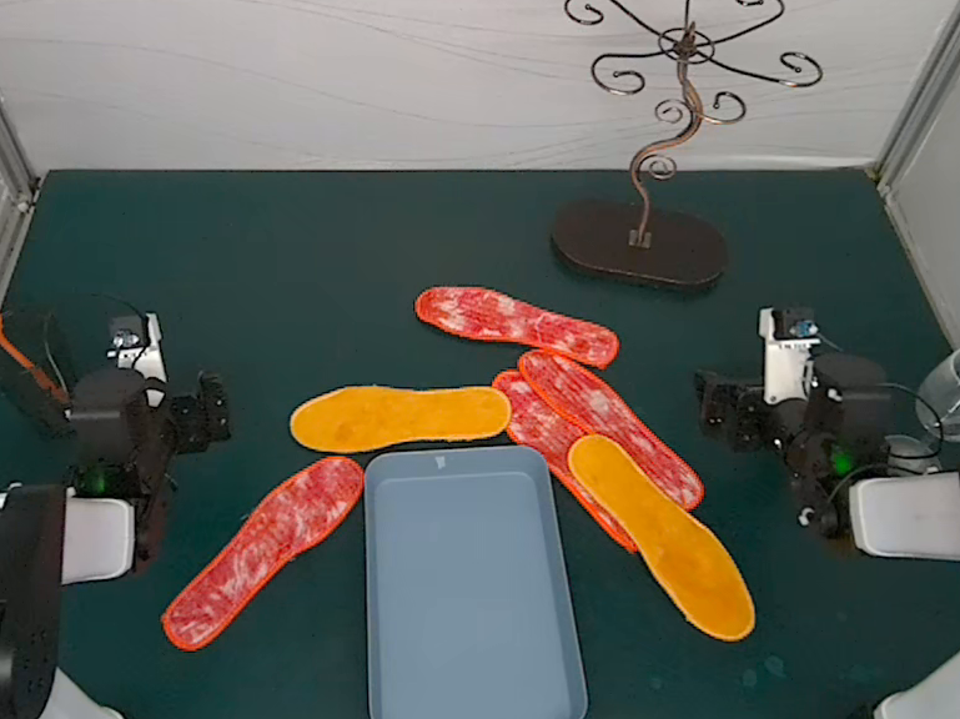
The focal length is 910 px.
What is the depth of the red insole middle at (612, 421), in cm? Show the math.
Opposite edges: (520, 353), (705, 489)
Real size: about 24.3 cm
Size in pixels = sqrt((705 - 520)^2 + (489 - 353)^2) = 230 px
Depth = focal length * real size / size in pixels = 910 * 24.3 / 230 = 96.1 cm
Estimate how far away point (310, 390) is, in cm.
101.7
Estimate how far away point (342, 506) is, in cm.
92.9
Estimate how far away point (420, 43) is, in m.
1.139
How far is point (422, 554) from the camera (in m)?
0.898
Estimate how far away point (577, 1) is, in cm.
93.7
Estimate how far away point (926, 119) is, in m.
1.180
